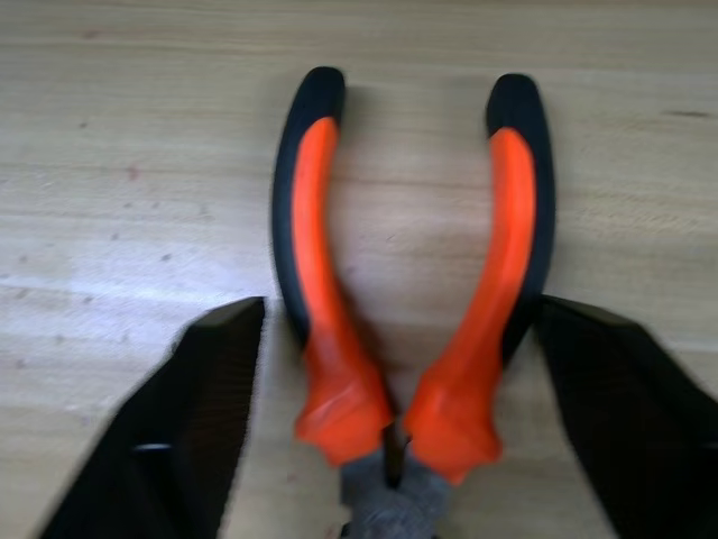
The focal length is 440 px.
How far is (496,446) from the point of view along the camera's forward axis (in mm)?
90

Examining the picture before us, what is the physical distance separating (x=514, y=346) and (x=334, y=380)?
0.039 m

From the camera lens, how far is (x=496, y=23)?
0.123 metres

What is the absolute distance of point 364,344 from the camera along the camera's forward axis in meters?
0.110

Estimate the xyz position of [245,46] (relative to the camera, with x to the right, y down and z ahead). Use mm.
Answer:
(-31, -65, 128)

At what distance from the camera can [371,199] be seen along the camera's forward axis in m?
0.117

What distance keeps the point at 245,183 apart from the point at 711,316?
0.122 metres

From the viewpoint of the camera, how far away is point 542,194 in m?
0.098

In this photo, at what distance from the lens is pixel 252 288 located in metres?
0.116

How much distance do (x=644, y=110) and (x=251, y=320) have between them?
11.4 centimetres

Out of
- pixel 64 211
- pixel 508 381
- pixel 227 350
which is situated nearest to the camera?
pixel 227 350

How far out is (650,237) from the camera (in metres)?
0.110

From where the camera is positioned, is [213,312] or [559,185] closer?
[213,312]

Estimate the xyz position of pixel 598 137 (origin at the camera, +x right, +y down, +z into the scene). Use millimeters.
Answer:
(64, -35, 115)

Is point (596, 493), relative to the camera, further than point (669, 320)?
No

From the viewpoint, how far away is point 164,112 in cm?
12.6

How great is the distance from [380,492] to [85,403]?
81 mm

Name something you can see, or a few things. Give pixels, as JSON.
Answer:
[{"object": "orange-and-black-handled needle-nose pliers", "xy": [476, 332]}]
